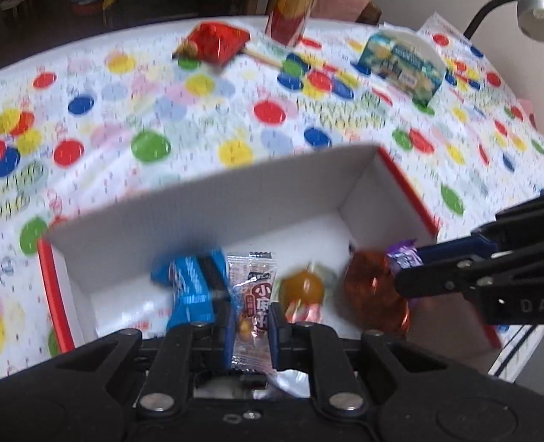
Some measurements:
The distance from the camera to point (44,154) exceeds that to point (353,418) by 24.9 cm.
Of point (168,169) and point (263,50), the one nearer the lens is point (168,169).
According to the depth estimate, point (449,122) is 53.2 cm from the camera.
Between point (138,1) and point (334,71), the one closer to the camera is point (334,71).
